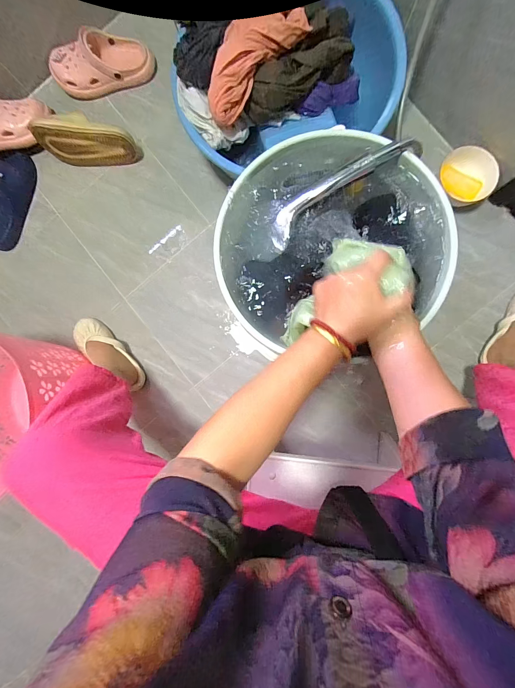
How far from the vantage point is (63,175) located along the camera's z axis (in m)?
0.847

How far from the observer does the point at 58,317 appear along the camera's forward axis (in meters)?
0.861

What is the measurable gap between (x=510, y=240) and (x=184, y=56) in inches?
33.04

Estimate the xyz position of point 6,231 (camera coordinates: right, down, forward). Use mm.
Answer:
(-713, -320, 844)

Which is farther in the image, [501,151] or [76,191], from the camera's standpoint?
[76,191]

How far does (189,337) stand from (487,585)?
0.718 metres

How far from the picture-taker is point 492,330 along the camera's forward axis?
722 millimetres

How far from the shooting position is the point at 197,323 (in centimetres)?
80.0

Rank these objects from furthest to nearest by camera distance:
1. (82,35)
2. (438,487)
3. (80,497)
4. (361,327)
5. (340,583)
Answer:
(82,35) → (80,497) → (361,327) → (438,487) → (340,583)

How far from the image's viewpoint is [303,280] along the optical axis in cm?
45.7

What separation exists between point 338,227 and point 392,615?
0.419 meters

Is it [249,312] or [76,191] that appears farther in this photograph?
[76,191]

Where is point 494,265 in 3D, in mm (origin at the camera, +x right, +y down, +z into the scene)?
(594, -197, 743)

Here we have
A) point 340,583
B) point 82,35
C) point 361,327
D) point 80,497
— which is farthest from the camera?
point 82,35

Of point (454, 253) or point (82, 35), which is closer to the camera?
point (454, 253)

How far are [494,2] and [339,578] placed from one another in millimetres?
902

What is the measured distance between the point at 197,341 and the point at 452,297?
0.669 m

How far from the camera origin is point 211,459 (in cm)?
27.8

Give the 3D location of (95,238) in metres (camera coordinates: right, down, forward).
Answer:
(-0.461, -0.300, 0.843)

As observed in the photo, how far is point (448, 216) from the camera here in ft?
1.382

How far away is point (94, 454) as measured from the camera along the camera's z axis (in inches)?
15.30

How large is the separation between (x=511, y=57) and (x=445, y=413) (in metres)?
0.712

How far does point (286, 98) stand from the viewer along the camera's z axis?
0.609 meters
